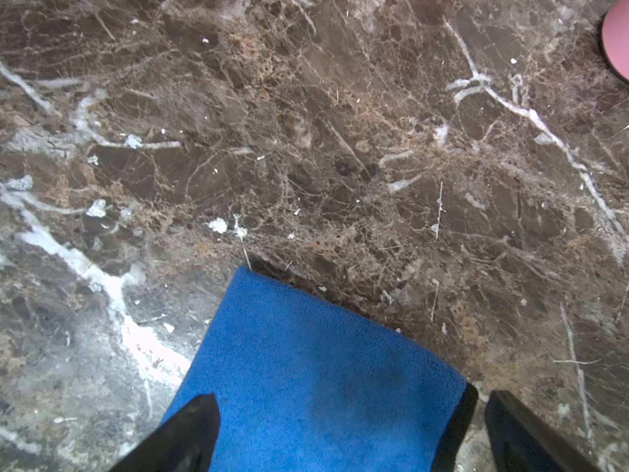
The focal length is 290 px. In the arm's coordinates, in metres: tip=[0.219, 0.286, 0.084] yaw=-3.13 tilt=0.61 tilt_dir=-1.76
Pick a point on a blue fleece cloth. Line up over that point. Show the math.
Blue fleece cloth: pixel (337, 399)
Going straight down, the gripper lands at: (339, 363)
Gap right in the image ≈ 0.000 m
Gap up in the image ≈ -0.017 m
Image right, in the arm's axes = (cos(yaw), sin(yaw)) = (cos(-3.13), sin(-3.13)) = (-1.000, -0.012)
Image up, in the arm's axes = (-sin(yaw), cos(yaw)) = (0.012, -1.000)
Move = gap right × image right + gap up × image up = 0.000 × (-1.000, -0.012) + (-0.017) × (0.012, -1.000) = (0.000, 0.017) m
New position = tip + move = (0.219, 0.286) + (0.000, 0.017) = (0.219, 0.303) m
Length of the move = √(0.000² + 0.017²) = 0.017 m
Lined up before the move (within 0.02 m)? 0.017 < 0.02, so yes
